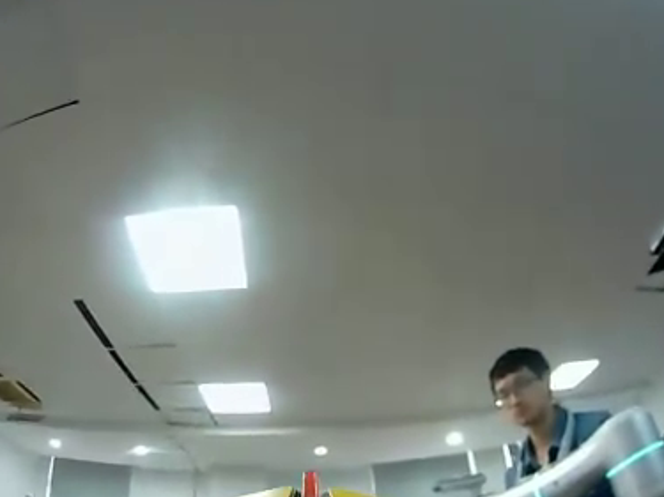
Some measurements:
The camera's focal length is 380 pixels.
(1) Now determine: the spot at (x=452, y=303) or the spot at (x=231, y=250), which is farther from the camera?
Solution: the spot at (x=452, y=303)
(2) What distance separates the spot at (x=473, y=68) from the camera in cm? Roughly is fine. Say it as you would aloud.
Solution: one hundred thirty-two centimetres
(3) Determine the distance from the spot at (x=147, y=186) to the spot at (x=505, y=319). (Unit: cm) Roughly is fine. Say it as you would aloud.
Solution: two hundred fifty-five centimetres
(4) Compare the depth of the spot at (x=505, y=319) and the spot at (x=358, y=444). Which is farther?
Solution: the spot at (x=358, y=444)
(5) Depth to the spot at (x=147, y=186), please. (Unit: cm) Roughly is fine. Say it as you would aloud.
Solution: one hundred fifty-nine centimetres
